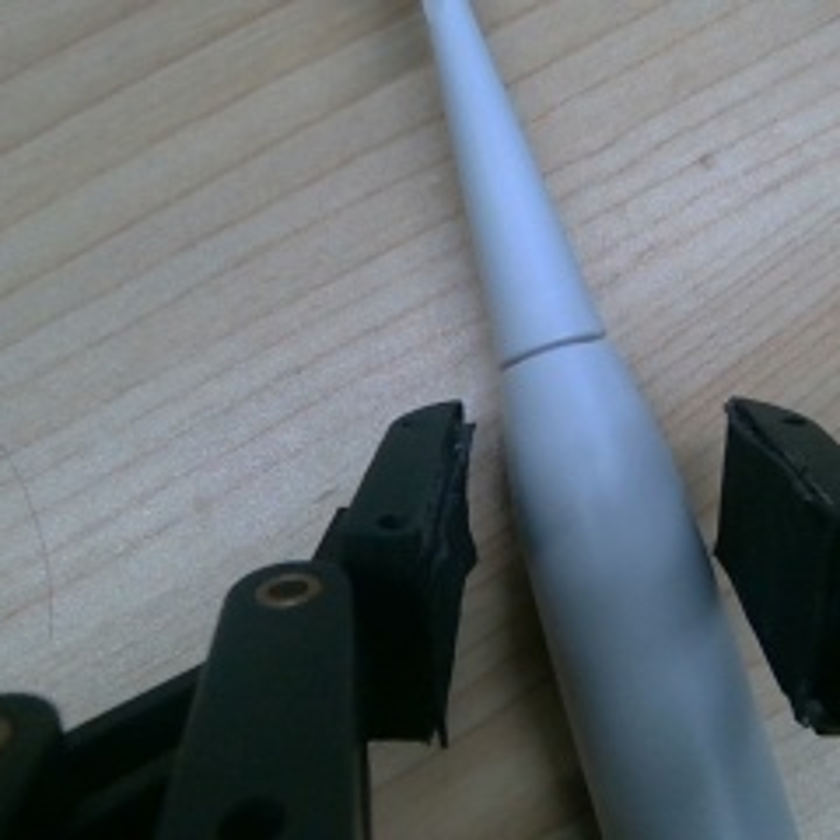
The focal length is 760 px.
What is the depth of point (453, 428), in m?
0.091
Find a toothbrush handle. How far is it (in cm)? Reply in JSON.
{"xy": [617, 526], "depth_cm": 9.5}
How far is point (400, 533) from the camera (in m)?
0.069
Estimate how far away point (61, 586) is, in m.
0.111
